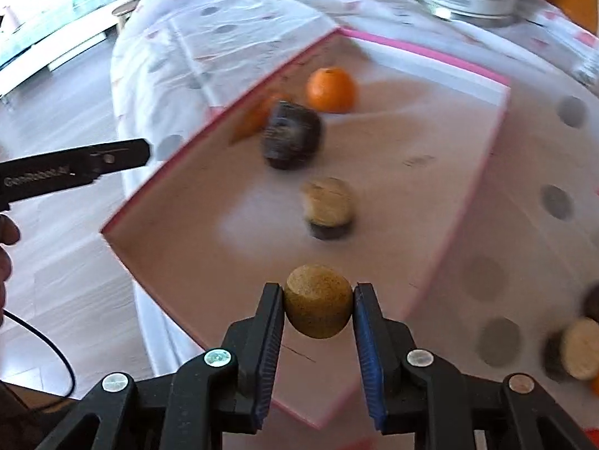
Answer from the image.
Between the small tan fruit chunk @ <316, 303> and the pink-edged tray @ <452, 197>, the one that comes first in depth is the small tan fruit chunk.
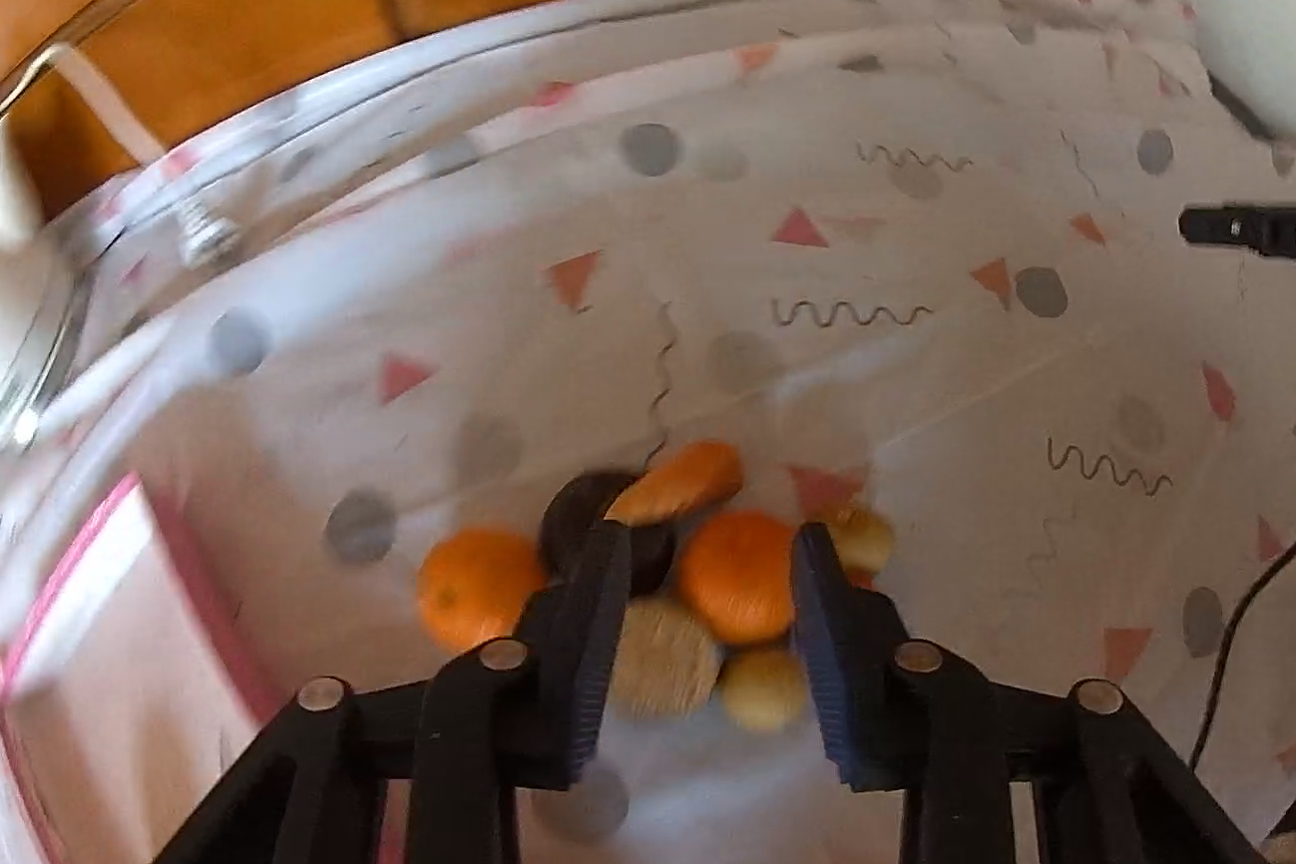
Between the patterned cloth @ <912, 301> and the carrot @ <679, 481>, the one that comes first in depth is the carrot.
